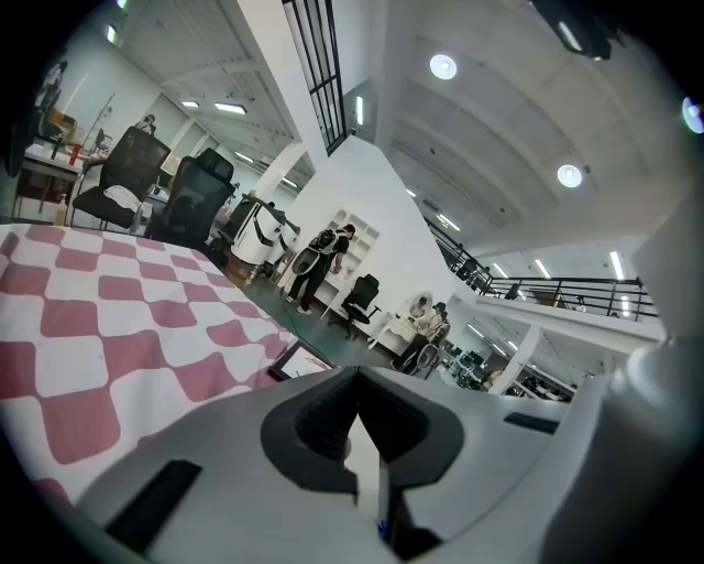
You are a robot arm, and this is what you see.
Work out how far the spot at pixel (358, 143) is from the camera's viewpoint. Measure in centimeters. roughly 311.0 centimeters
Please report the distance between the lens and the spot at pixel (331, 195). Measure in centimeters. roughly 309.2 centimeters
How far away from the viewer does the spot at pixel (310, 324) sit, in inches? roughly 89.9 inches
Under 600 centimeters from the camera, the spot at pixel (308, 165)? yes
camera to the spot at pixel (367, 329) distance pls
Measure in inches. roughly 125.4 inches
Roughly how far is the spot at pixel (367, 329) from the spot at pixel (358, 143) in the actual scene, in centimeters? roughly 409.6 centimeters
